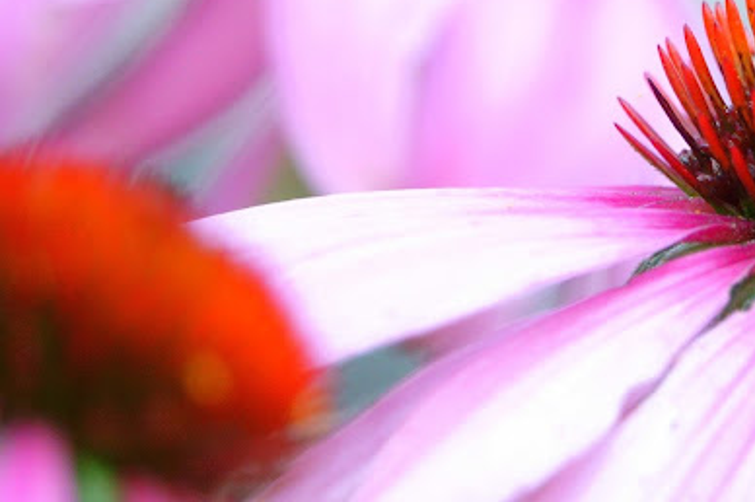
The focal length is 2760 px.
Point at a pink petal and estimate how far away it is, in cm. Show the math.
Pixel: (446, 251)
Endpoints: (201, 232), (738, 220)
Span in the image = sqrt((738 - 201)^2 + (232 - 220)^2) = 537 px
Actual span: about 3.0 cm
Depth = focal length * actual span / span in the image = 2760 * 3.0 / 537 = 15.4 cm
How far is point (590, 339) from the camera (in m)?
0.151
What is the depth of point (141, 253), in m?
0.149
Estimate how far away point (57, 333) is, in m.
0.146
